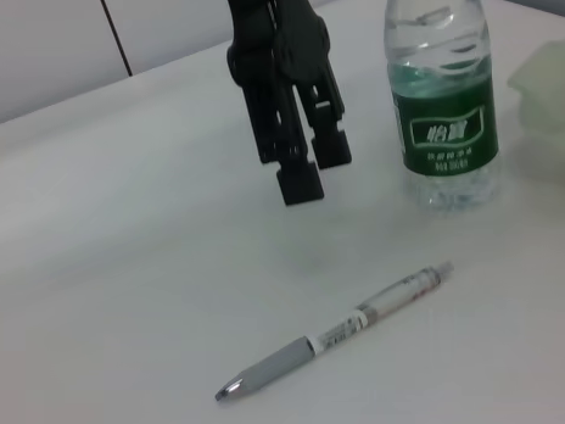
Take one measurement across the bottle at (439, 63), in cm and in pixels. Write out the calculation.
Physical span: about 6.0 cm
Edge pixels: (386, 68), (491, 60)
Apparent span = sqrt((491 - 386)^2 + (68 - 60)^2) = 105 px
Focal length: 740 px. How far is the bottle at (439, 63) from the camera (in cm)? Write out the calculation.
Distance = focal length * physical span / apparent span = 740 * 6.0 / 105 = 42.3 cm
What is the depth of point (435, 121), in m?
0.435
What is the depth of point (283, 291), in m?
0.443
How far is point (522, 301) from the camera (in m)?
0.387
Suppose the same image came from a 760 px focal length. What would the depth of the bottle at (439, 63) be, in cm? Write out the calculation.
Distance = focal length * physical span / apparent span = 760 * 6.0 / 105 = 43.4 cm
